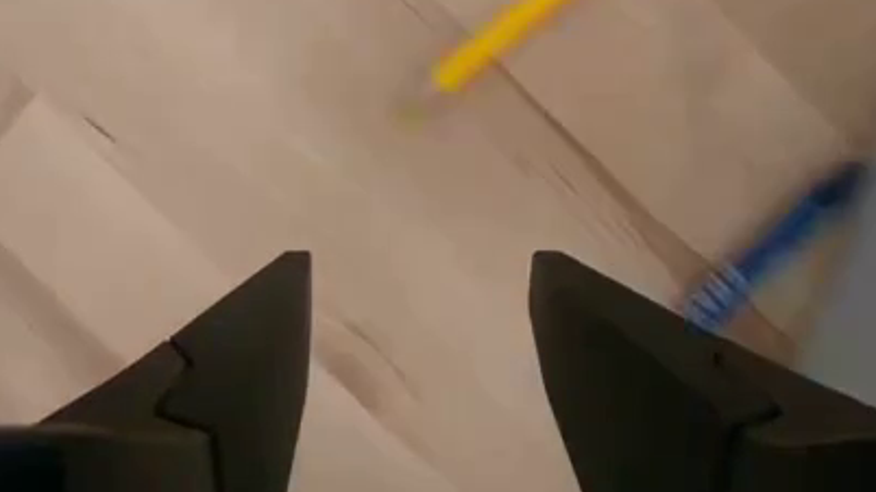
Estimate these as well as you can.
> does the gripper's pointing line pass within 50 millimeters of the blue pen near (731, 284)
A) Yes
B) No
B)
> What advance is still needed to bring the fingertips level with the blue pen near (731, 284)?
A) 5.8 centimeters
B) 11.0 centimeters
A)
